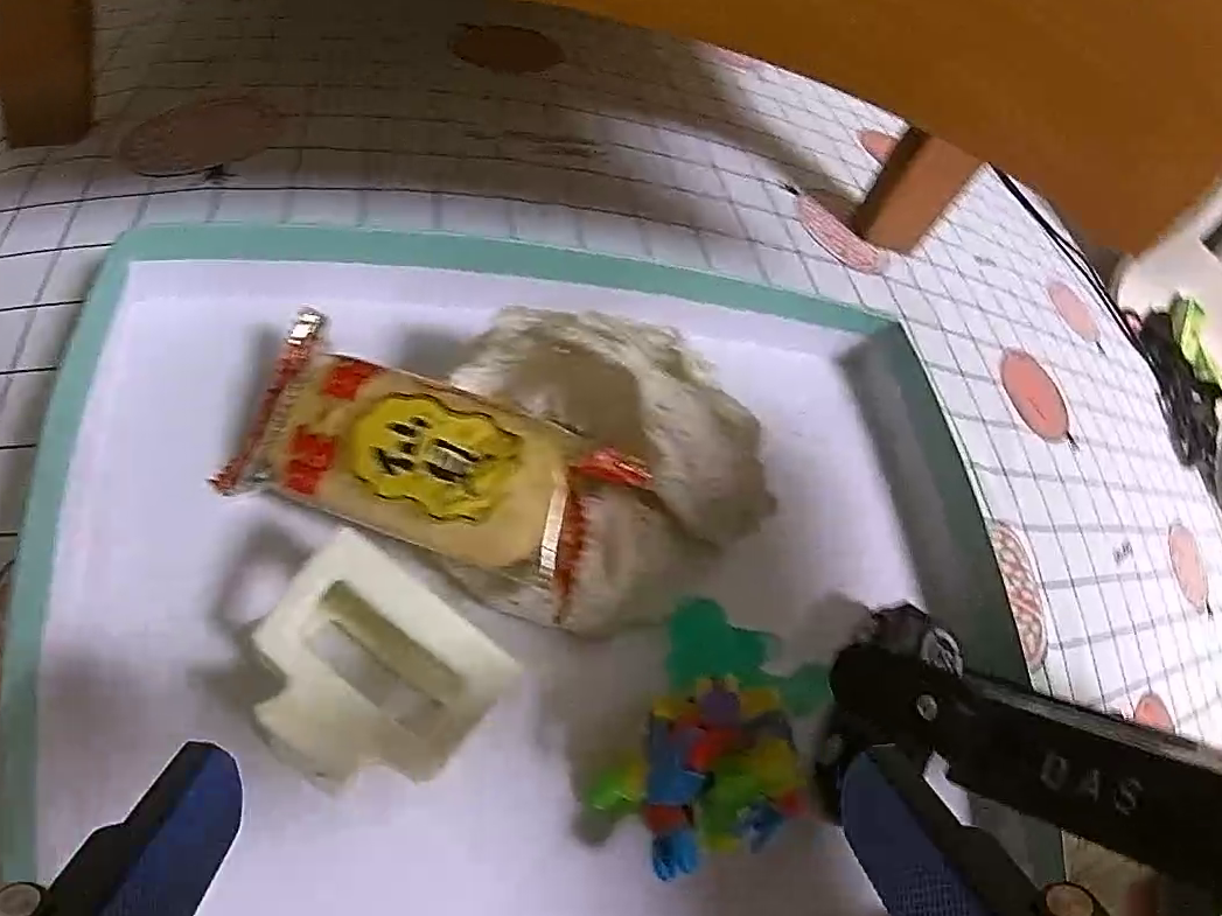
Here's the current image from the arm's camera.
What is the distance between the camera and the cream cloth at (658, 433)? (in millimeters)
It's 172 millimeters away.

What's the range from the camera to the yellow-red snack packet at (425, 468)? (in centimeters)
Close to 15.8 centimeters.

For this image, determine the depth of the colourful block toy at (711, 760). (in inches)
About 5.9 inches from the camera.

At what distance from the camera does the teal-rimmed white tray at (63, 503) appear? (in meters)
Estimated at 0.158 meters.

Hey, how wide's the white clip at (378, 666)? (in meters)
Around 0.050 meters, I'd say.

